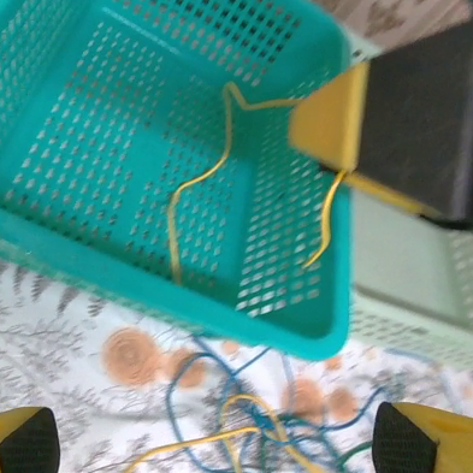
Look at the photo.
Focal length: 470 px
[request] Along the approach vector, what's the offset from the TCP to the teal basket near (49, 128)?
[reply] ~298 millimeters
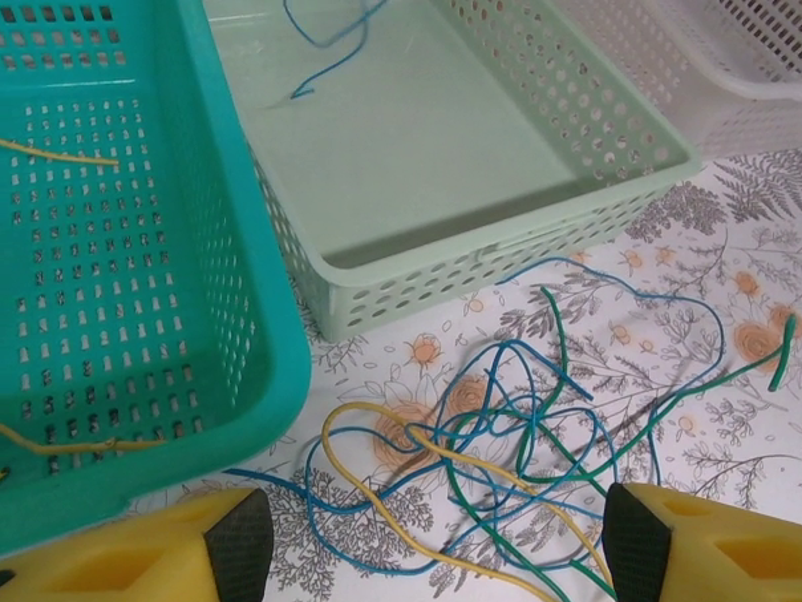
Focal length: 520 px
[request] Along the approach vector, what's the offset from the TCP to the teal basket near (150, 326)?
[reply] ~179 millimeters
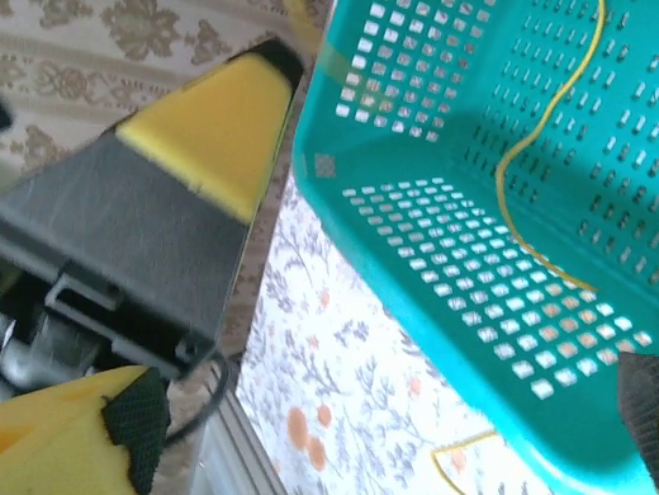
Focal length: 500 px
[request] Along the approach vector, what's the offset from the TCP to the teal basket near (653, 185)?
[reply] ~152 millimeters
